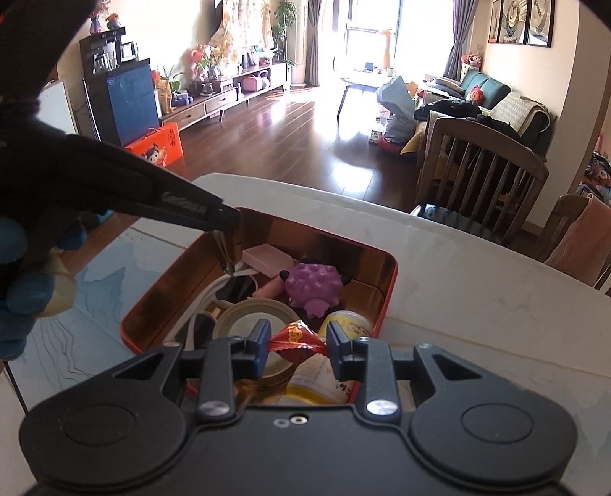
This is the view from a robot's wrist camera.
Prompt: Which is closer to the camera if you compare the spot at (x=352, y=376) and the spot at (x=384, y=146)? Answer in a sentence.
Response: The spot at (x=352, y=376) and the spot at (x=384, y=146) differ in depth, and the closer of them is the spot at (x=352, y=376).

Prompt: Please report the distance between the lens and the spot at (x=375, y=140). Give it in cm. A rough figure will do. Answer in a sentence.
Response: In camera coordinates, the spot at (x=375, y=140) has a depth of 233 centimetres.

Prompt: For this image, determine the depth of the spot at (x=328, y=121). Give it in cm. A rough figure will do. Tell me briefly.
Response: The spot at (x=328, y=121) is at a depth of 283 centimetres.

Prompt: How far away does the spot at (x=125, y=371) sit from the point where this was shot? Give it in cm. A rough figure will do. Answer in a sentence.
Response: The camera is separated from the spot at (x=125, y=371) by 7 centimetres.

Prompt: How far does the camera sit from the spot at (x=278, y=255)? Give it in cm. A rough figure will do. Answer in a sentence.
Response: Measured from the camera, the spot at (x=278, y=255) is 30 centimetres away.

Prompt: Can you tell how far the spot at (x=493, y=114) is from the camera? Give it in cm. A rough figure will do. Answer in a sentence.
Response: The spot at (x=493, y=114) has a depth from the camera of 162 centimetres.

